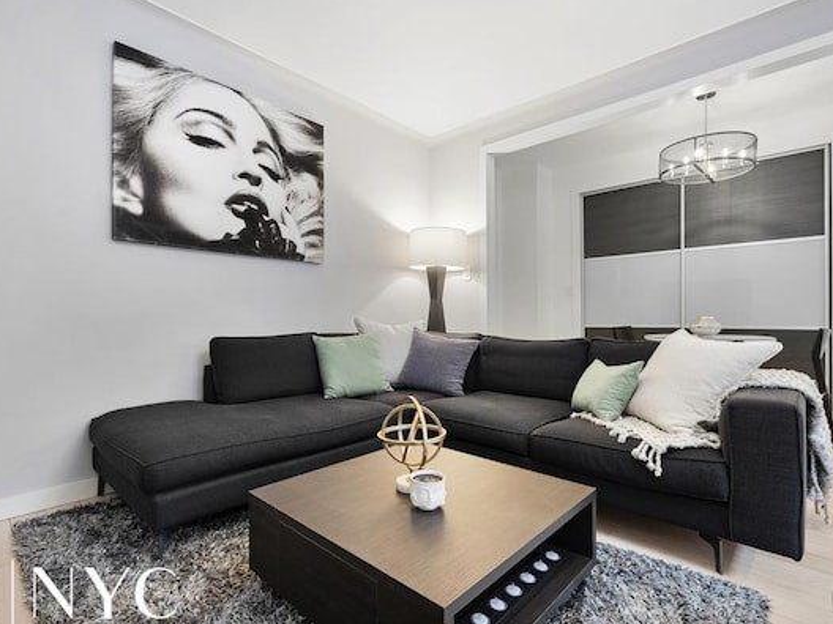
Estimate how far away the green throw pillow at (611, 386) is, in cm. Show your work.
Edge pixels: (625, 363), (607, 421)
Real span ≈ 28.7 cm
Span in pixels = √((625 - 607)² + (421 - 363)²) = 61 px
Focal length ≈ 440 px
Distance = focal length × real span / span in pixels = 440 × 28.7 / 61 = 207.0 cm
